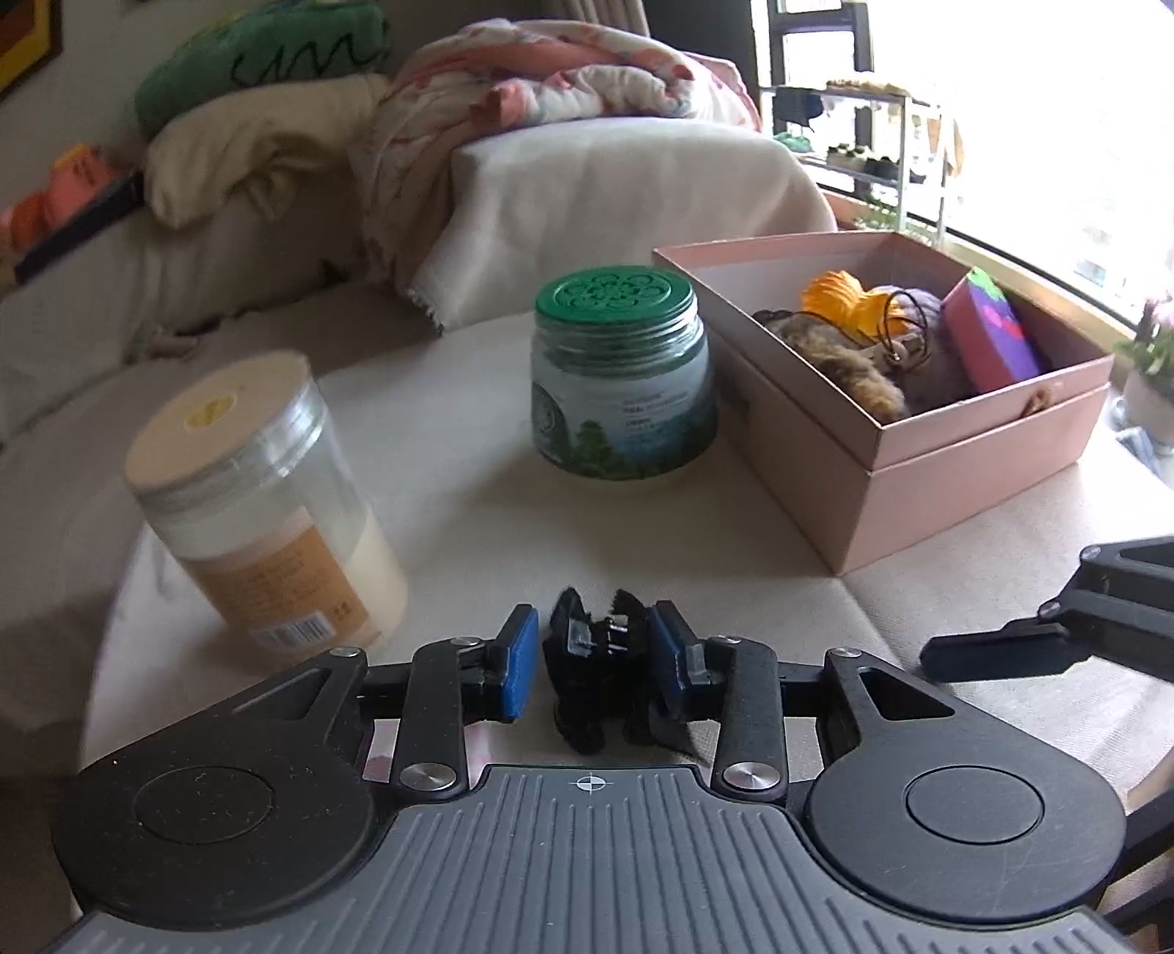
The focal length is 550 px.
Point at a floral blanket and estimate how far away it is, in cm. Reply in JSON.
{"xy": [507, 54], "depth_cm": 45.1}
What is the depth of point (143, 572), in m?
0.234
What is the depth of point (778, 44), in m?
2.250
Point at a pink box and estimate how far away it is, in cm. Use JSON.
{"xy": [866, 488], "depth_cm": 16.7}
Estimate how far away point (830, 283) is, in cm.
27.3
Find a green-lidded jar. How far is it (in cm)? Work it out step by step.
Pixel: (621, 376)
Opposite edges: (532, 374), (710, 372)
Apparent size = sqrt((710 - 532)^2 + (374 - 372)^2) = 178 px
True size ≈ 7.3 cm
Distance from the camera = focal length * true size / apparent size = 550 * 7.3 / 178 = 22.6 cm
